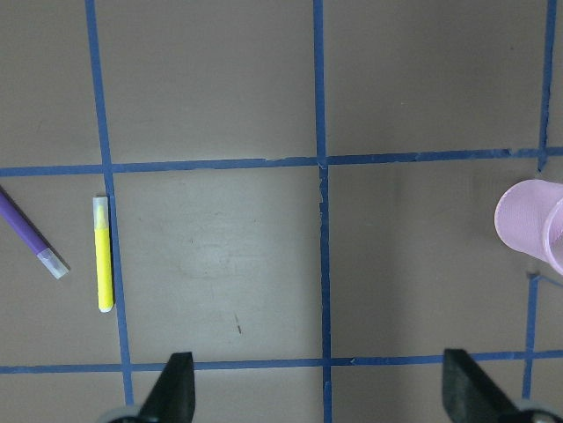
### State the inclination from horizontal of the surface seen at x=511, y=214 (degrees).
88

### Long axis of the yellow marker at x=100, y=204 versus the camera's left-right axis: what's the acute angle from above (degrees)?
90

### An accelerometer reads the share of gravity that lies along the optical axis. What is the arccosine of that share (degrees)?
9

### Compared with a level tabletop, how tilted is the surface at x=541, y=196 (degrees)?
88

